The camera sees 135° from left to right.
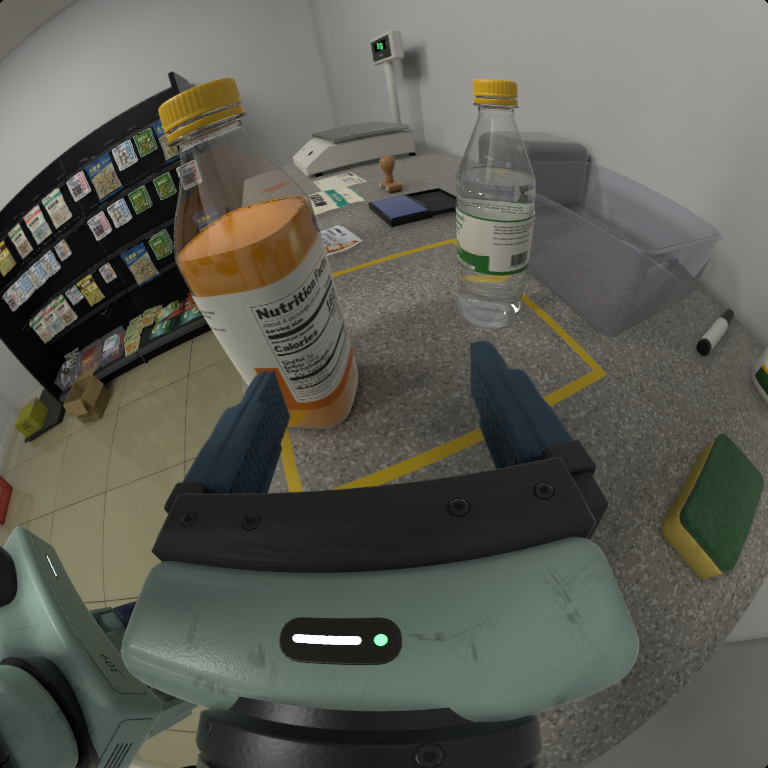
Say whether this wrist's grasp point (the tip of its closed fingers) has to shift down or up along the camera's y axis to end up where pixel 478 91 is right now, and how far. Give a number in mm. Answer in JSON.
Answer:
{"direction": "up", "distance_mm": 196}

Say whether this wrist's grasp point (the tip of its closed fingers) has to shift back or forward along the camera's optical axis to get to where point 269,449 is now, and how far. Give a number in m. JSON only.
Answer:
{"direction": "back", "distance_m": 0.023}

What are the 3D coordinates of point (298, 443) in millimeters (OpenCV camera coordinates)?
(-66, 46, 244)

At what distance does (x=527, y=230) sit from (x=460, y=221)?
5.3 cm

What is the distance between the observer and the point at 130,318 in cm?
192.9

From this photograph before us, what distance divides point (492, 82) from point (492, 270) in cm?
14.7

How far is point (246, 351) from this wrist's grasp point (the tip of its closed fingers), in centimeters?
8.4

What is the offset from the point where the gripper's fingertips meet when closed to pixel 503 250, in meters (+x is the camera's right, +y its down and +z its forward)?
(0.097, -0.102, 0.071)

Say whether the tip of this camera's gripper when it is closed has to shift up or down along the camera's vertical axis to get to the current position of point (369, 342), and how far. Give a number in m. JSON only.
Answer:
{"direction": "up", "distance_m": 0.038}

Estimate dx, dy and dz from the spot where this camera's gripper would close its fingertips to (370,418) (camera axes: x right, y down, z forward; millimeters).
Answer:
(-6, 28, 97)

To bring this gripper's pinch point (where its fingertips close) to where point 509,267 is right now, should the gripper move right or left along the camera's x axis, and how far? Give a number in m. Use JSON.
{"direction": "right", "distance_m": 0.105}

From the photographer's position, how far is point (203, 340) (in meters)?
1.88

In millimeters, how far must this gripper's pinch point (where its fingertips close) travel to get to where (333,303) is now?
76

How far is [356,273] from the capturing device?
0.39 metres

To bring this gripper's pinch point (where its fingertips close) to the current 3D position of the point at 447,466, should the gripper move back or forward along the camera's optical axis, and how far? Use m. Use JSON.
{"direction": "forward", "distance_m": 0.063}

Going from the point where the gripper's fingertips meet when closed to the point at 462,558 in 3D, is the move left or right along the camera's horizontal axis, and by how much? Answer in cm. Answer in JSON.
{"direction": "right", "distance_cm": 1.8}

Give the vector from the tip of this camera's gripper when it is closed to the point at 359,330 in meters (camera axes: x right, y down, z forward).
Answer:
(-0.019, -0.052, 0.163)

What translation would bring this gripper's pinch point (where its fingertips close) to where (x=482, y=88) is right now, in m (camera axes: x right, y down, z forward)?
(0.070, -0.195, -0.007)

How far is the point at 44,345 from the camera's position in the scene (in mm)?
1556

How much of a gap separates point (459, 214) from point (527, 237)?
5.7 centimetres
